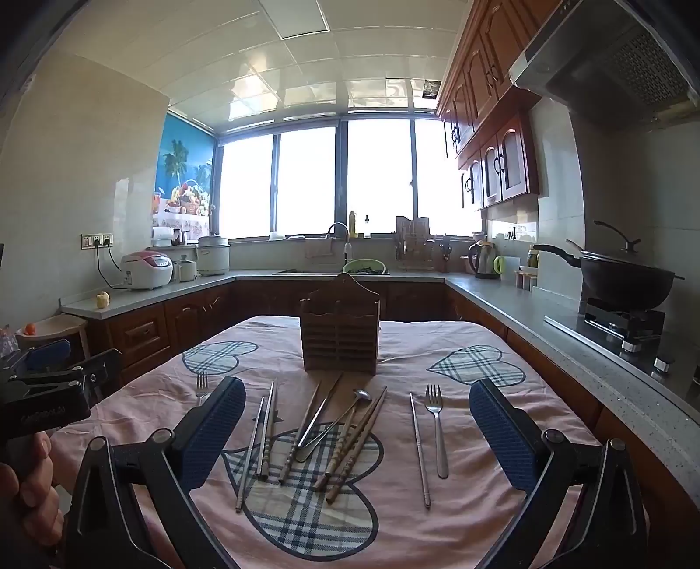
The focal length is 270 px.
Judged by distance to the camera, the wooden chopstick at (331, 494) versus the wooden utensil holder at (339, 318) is closer.
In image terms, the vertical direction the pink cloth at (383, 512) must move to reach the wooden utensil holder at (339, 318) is up.
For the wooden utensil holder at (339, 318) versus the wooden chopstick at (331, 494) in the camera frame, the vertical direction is up.
